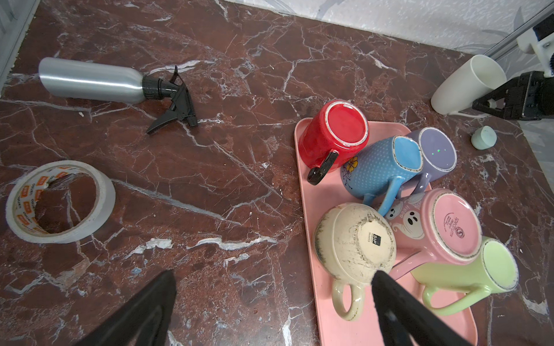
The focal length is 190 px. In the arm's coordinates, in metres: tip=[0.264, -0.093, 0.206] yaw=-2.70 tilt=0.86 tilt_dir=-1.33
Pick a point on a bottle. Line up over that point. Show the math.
Bottle: pixel (89, 79)
Where the gripper would land: (241, 264)
Offset right in the picture ~ -0.220 m
Offset up in the picture ~ 0.221 m
Picture right, in the arm's axes = (cos(yaw), sin(yaw)) = (cos(-2.70), sin(-2.70)) = (-0.904, -0.427)
Picture up, in the arm's axes = (-sin(yaw), cos(yaw)) = (0.427, -0.904)
Move = offset right * picture right + offset up * picture up = -0.220 * (-0.904, -0.427) + 0.221 * (0.427, -0.904) = (0.293, -0.106) m
Target = tip + move = (0.264, -0.093) + (0.293, -0.106) = (0.557, -0.199) m
Length of the move = sqrt(0.293**2 + (-0.106)**2) = 0.312 m
Lined up before the move (within 0.02 m)? 0.312 >= 0.02, so no
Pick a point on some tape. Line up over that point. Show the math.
Tape: pixel (106, 206)
Where the gripper would land: (241, 264)
Offset right in the picture ~ -0.173 m
Offset up in the picture ~ 0.066 m
Picture right, in the arm's axes = (cos(yaw), sin(yaw)) = (cos(-2.70), sin(-2.70)) = (-0.904, -0.427)
Picture up, in the arm's axes = (-sin(yaw), cos(yaw)) = (0.427, -0.904)
Move = offset right * picture right + offset up * picture up = -0.173 * (-0.904, -0.427) + 0.066 * (0.427, -0.904) = (0.185, 0.014) m
Target = tip + move = (0.264, -0.093) + (0.185, 0.014) = (0.449, -0.079) m
Length of the move = sqrt(0.185**2 + 0.014**2) = 0.186 m
Lined up before the move (within 0.02 m)? 0.186 >= 0.02, so no
